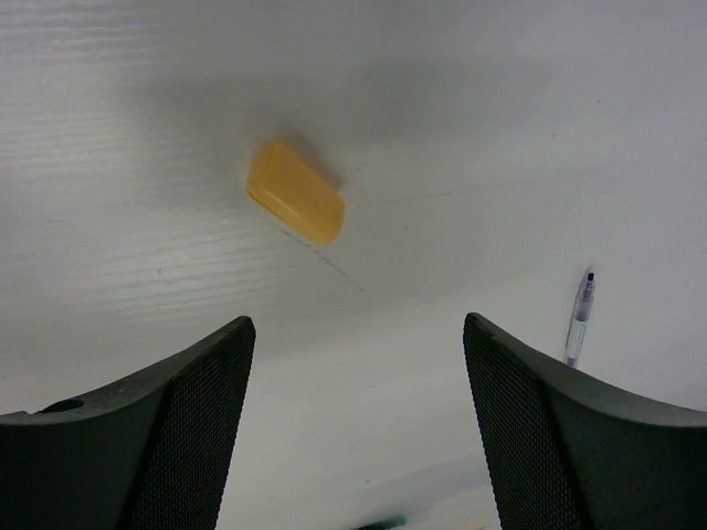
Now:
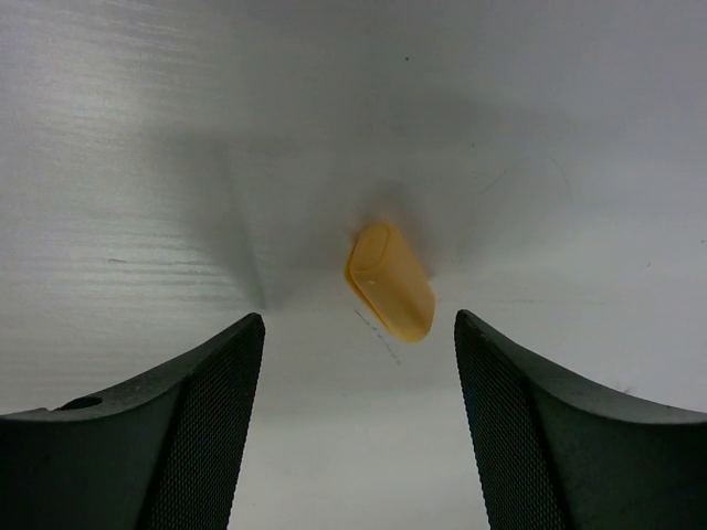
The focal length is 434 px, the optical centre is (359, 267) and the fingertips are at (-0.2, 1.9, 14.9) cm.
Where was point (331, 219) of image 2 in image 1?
[223, 146]
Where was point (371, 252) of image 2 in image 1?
[258, 167]
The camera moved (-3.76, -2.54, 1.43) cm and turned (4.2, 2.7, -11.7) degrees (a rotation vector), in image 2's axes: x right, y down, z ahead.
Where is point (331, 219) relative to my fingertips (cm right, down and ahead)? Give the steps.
Match in image 1: (223, 146)
Lens distortion: small
Without the rotation = (223, 146) rotated by (-4.2, -2.7, 11.7) degrees = (227, 151)
Shift in x = 227 - 331 = -104 px
Pixels from centre = 227 - 359 = -132 px
Depth = (focal length * move right - pixels from centre * move ahead) / shift = (434 * (-3.76) - (-132) * 1.43) / (-104) = (-1631.84 - (-188.76)) / (-104) = -1443.08 / (-104) = 13.9 cm
Right of the camera = (x - centre x) * depth / focal length = (331 - 359) * 13.9 / 434 = -0.9 cm
Down from the camera = (y - centre y) * depth / focal length = (219 - 267) * 13.9 / 434 = -1.5 cm
From the fingertips = (right, down, depth) - fingertips = (-0.9, -1.5, 13.9) - (-0.2, 1.9, 14.9) = (-0.7, -3.4, -1.0) cm
Is that point where the fingertips would close? no
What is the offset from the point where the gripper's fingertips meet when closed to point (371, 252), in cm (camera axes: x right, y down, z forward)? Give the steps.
Match in image 1: (258, 167)
Lens distortion: small
Without the rotation = (258, 167) rotated by (-4.2, -2.7, 11.7) degrees = (257, 179)
Shift in x = 257 - 371 = -114 px
Pixels from centre = 257 - 359 = -102 px
Depth = (focal length * move right - pixels from centre * move ahead) / shift = (434 * (-3.76) - (-102) * 1.43) / (-114) = (-1631.84 - (-145.86)) / (-114) = -1485.98 / (-114) = 13.0 cm
Right of the camera = (x - centre x) * depth / focal length = (371 - 359) * 13.0 / 434 = 0.4 cm
Down from the camera = (y - centre y) * depth / focal length = (252 - 267) * 13.0 / 434 = -0.4 cm
From the fingertips = (right, down, depth) - fingertips = (0.4, -0.4, 13.0) - (-0.2, 1.9, 14.9) = (0.6, -2.3, -1.9) cm
Is that point where the fingertips would close? no
